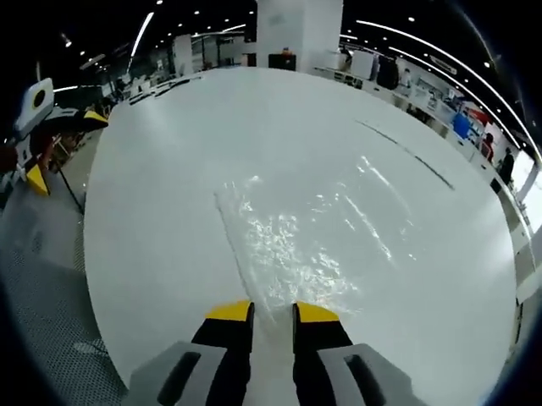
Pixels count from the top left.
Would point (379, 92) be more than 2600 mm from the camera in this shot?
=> No.
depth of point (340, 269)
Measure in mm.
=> 142 mm.
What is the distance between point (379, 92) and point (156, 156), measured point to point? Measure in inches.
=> 91.1 in.
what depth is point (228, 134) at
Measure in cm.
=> 27.5 cm.
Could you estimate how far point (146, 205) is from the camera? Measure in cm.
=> 17.5 cm.
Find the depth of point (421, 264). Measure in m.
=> 0.142 m.
